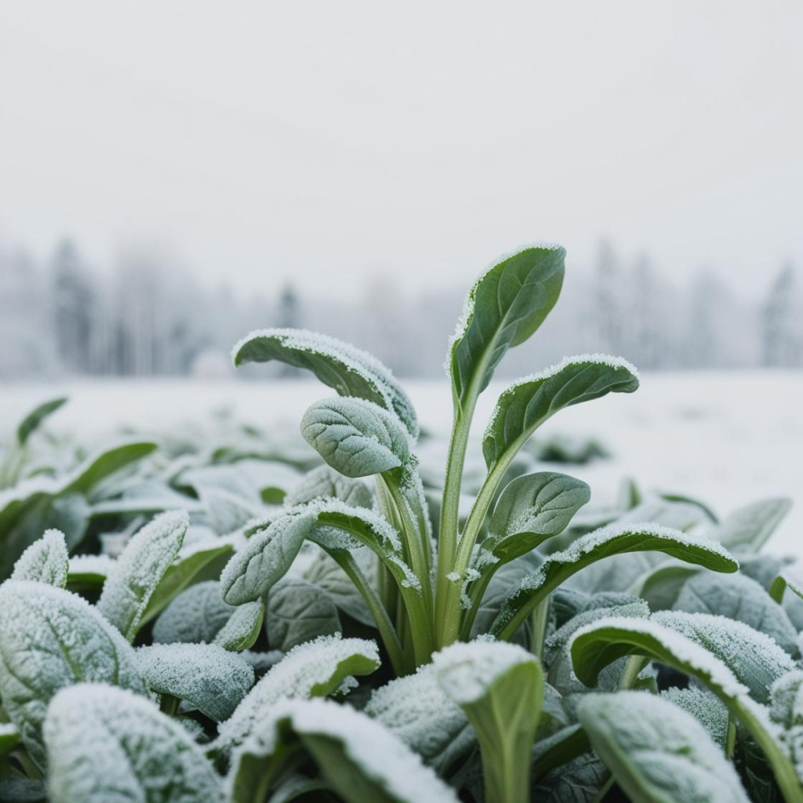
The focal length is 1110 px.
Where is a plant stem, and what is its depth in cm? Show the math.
Position in the image: (372, 607)
Endpoints: (342, 549), (403, 673)
Span in pixels = √((403 - 342)² + (673 - 549)²) = 138 px
Actual span ≈ 4.7 cm
Distance from the camera = focal length · actual span / span in pixels = 1110 · 4.7 / 138 = 37.8 cm
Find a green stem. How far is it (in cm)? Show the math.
Position in the image: (449, 513)
Endpoints: (437, 643), (457, 402)
Span in pixels = √((457 - 437)² + (643 - 402)²) = 242 px
Actual span ≈ 8.0 cm
Distance from the camera = focal length · actual span / span in pixels = 1110 · 8.0 / 242 = 36.7 cm
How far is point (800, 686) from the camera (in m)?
0.32
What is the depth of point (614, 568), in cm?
47.8
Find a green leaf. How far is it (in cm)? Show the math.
Position in the image: (604, 550)
Endpoints: (507, 596), (717, 543)
Span in pixels = √((717 - 507)² + (596 - 543)²) = 217 px
Actual span ≈ 6.9 cm
Distance from the camera = focal length · actual span / span in pixels = 1110 · 6.9 / 217 = 35.3 cm
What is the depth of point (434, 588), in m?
0.38
